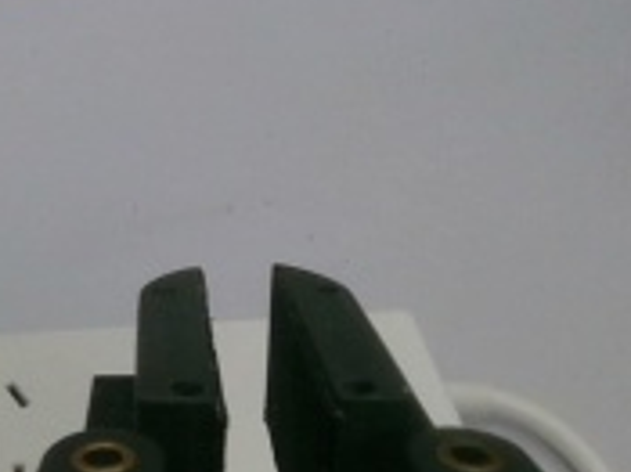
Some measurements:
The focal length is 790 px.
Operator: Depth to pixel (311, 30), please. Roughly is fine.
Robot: 381 mm.
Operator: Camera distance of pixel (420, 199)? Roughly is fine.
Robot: 311 mm.
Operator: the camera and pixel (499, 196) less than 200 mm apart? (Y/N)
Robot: N.
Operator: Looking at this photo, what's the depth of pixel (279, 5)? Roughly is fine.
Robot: 390 mm.
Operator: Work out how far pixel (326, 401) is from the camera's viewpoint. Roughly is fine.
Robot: 82 mm.
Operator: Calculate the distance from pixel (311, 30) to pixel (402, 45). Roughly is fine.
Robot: 43 mm.
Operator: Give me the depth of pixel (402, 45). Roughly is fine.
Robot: 388 mm.
